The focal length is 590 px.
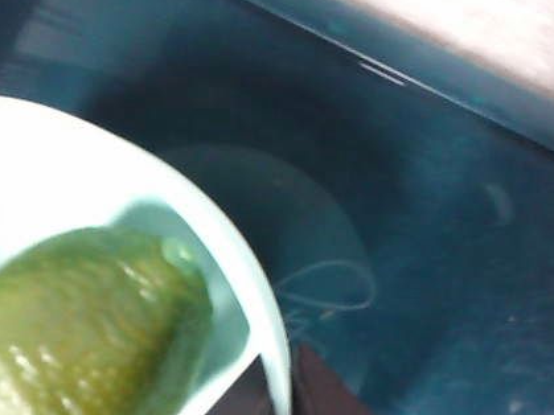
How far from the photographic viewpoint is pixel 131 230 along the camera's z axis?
12.7 cm

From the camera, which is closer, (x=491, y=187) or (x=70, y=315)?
(x=70, y=315)

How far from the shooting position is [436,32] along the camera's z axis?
149mm

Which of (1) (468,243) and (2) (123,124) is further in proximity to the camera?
(2) (123,124)

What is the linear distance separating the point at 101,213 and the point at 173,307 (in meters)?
0.036

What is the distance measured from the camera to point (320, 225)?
155mm

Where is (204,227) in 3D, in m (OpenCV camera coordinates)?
(-0.014, 0.004, 0.112)

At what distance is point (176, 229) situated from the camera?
0.136 metres

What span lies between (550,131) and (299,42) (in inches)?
2.55

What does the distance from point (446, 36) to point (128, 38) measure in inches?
3.36

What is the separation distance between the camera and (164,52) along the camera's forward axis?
0.542 feet

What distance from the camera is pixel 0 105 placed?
10.9 cm

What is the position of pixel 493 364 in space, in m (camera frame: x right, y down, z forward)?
(0.053, 0.038, 0.144)

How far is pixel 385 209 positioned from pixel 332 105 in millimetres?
30

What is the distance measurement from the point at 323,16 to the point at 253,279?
7.8 cm

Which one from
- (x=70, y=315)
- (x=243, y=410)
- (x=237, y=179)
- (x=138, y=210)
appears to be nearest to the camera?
(x=243, y=410)

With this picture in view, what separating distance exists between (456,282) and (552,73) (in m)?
0.055

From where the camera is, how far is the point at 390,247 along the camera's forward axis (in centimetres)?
15.0

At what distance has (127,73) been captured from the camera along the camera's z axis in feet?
0.551

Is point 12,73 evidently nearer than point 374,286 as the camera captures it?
No

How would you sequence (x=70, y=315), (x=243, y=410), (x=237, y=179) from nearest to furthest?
(x=243, y=410)
(x=70, y=315)
(x=237, y=179)

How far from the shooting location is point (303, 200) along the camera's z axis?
0.156m

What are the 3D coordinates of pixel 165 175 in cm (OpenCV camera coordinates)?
(-2.0, -0.6, 11.0)
